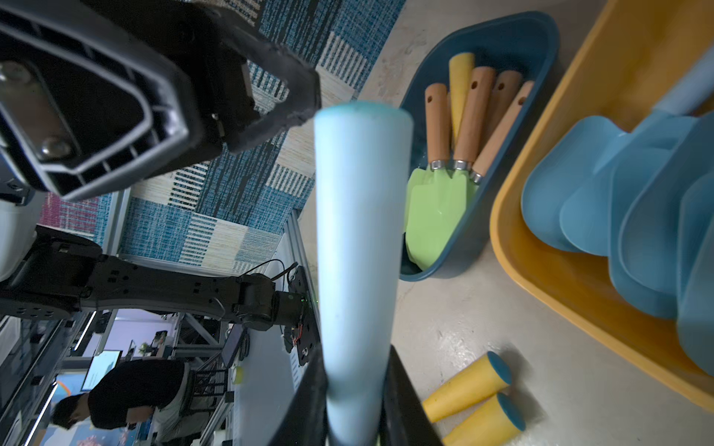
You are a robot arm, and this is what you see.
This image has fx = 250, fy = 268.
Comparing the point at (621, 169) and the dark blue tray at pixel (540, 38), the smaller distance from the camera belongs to the point at (621, 169).
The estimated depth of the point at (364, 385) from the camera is 0.066 m.
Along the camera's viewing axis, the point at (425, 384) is 0.272 m out.
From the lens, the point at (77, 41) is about 0.077 m away.
